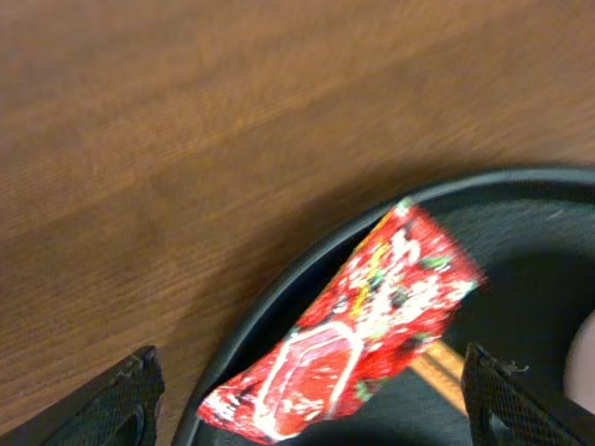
Input: Sideways move to line up with the black tray at pixel (575, 234), please.
Output: right by 13.7 centimetres
Input: how far ahead of the gripper tips is the black tray at pixel (575, 234) along its axis
Output: 11.5 centimetres
